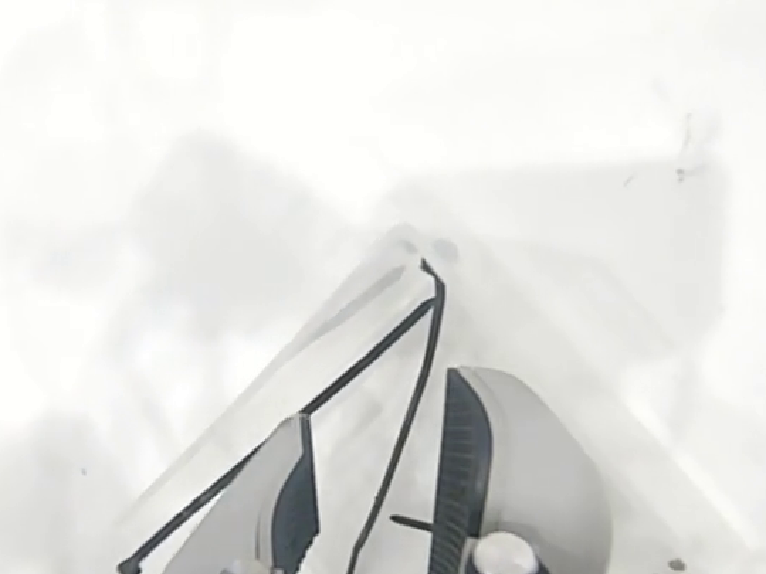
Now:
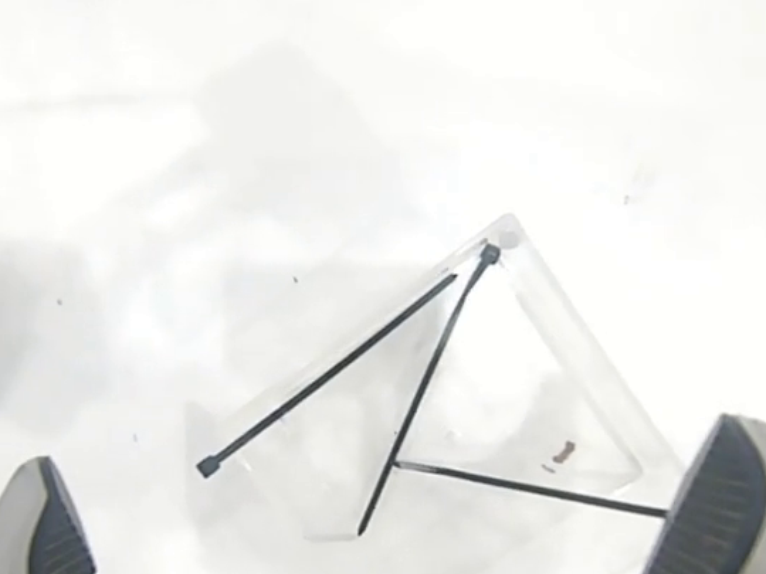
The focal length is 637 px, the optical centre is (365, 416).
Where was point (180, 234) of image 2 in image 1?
[161, 376]
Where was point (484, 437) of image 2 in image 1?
hidden
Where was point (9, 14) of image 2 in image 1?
out of view
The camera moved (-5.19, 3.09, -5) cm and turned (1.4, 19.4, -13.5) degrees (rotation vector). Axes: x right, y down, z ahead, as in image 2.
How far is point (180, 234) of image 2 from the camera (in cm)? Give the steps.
Same point in image 1: (161, 376)
Lens distortion: small
Without the rotation = (161, 376) rotated by (-1.4, -19.4, 13.5) degrees = (-97, 302)
Disparity in x = -97 - 180 = -277 px
Pixels from centre = -97 - 365 = -462 px
Depth = (focal length * move right - pixels from centre * move ahead) / disparity = (637 * (-5.19) - (-462) * (-5)) / (-277) = (-3306.03 - 2310) / (-277) = -5616.03 / (-277) = 20.3 cm
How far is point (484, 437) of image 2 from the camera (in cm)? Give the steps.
Same point in image 1: hidden, so can't triangulate
Estimated depth ~ 20.3 cm
